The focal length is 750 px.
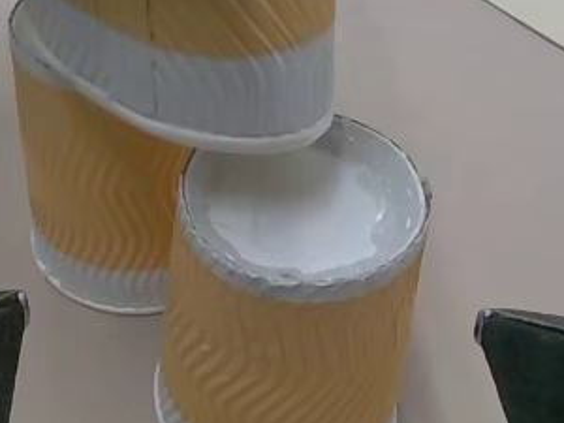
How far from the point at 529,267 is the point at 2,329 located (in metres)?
0.203

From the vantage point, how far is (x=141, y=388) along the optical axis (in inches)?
8.34

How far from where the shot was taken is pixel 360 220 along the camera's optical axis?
0.153 m

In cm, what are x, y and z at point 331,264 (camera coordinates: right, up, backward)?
(0.9, -1.0, -14.5)

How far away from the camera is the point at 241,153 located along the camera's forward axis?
15.2 centimetres

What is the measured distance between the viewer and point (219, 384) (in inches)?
6.44

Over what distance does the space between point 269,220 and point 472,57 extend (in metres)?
0.221

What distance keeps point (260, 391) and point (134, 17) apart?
0.081 meters

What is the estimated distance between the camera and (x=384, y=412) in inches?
7.01

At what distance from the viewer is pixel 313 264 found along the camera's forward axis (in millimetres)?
145

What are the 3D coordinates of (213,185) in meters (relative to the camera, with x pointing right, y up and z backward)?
(-0.015, 0.005, -0.158)

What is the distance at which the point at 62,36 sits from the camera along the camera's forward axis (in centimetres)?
15.7

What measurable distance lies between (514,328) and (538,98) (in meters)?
0.248

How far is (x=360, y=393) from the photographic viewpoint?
0.540 feet

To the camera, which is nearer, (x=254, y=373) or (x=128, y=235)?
(x=254, y=373)

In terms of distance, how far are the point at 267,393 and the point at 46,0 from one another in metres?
0.097

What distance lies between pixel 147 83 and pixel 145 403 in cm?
10.2

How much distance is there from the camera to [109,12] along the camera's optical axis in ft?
0.467

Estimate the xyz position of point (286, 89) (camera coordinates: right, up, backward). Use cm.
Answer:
(0.1, 2.3, -14.7)

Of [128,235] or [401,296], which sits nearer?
[401,296]
